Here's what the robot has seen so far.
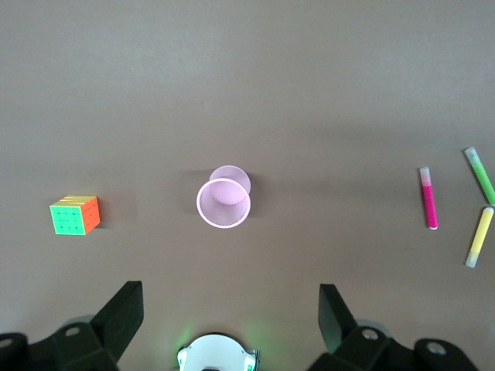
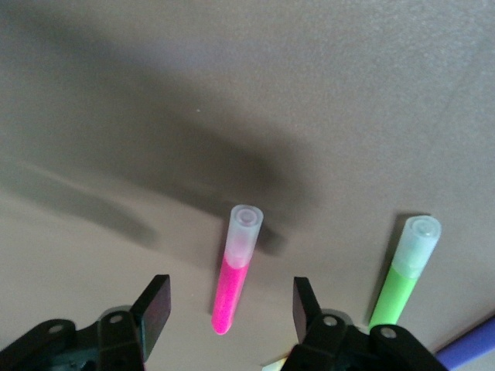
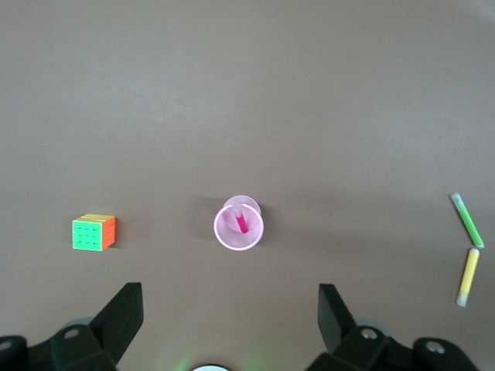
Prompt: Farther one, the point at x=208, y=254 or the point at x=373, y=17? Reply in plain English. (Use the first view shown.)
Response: The point at x=208, y=254 is deeper.

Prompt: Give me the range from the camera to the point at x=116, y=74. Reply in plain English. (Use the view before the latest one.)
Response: About 103mm from the camera.

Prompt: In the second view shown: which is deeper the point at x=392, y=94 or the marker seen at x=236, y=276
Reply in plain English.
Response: That's the marker seen at x=236, y=276.

